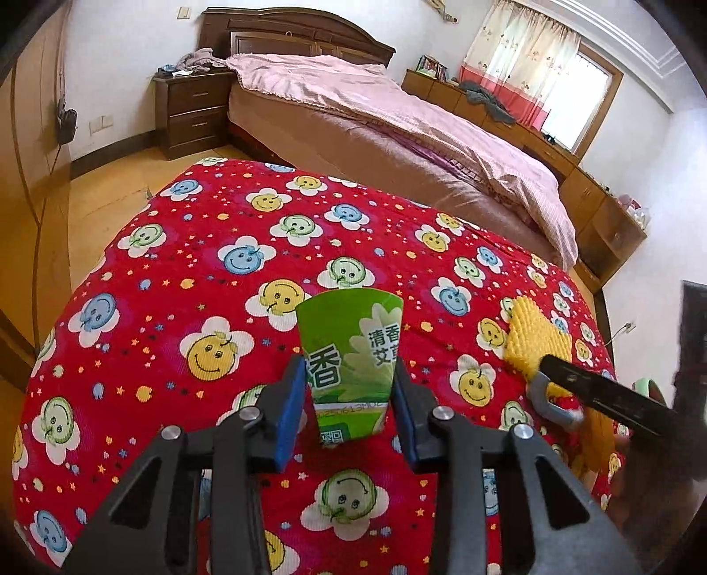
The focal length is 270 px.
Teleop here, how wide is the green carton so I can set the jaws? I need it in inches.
About 1.5 inches.
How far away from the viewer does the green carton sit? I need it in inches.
About 4.2 inches.
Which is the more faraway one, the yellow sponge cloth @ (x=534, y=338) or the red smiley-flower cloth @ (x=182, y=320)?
The yellow sponge cloth.
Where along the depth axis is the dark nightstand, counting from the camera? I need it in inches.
About 40.8 inches.
